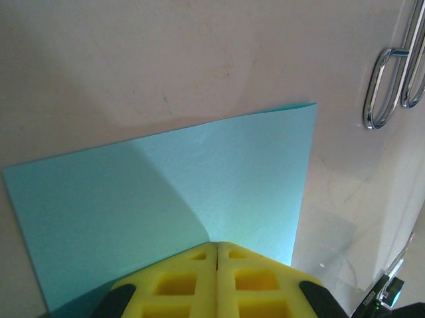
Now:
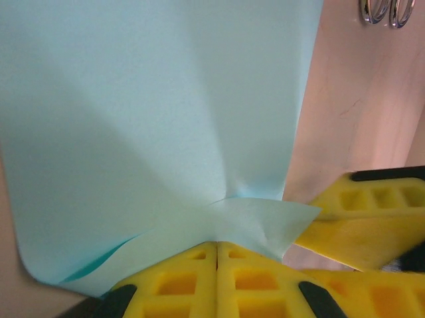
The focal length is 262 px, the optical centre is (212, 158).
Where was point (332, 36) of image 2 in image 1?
[332, 159]
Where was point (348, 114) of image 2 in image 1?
[353, 197]
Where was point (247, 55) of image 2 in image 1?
[248, 225]
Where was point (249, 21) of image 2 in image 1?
[250, 205]
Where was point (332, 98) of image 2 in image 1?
[333, 198]
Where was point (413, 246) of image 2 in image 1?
out of view
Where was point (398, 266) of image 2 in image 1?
out of view
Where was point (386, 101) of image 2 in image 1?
[400, 160]
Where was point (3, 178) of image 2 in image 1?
out of view
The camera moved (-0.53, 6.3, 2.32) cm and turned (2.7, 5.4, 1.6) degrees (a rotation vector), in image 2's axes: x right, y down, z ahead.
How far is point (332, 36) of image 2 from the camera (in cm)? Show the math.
Match in image 1: (332, 159)
Lens distortion: small
Without the rotation = (332, 159) rotated by (-2.7, -5.4, -1.6) degrees = (304, 168)
Shift in y = 168 − 36 = 132 px
Pixels from centre = 168 − 158 = 10 px
Depth = (focal length × move down − pixels from centre × move ahead) / shift = (262 × 6.3 − 10 × 2.32) / 132 = (1650.6 − 23.2) / 132 = 1627.4 / 132 = 12.3 cm
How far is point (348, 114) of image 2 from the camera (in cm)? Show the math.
Match in image 1: (353, 197)
Lens distortion: small
Without the rotation = (353, 197) rotated by (-2.7, -5.4, -1.6) degrees = (325, 204)
Shift in y = 204 − 114 = 90 px
Pixels from centre = 204 − 158 = 46 px
Depth = (focal length × move down − pixels from centre × move ahead) / shift = (262 × 6.3 − 46 × 2.32) / 90 = (1650.6 − 106.72) / 90 = 1543.88 / 90 = 17.2 cm
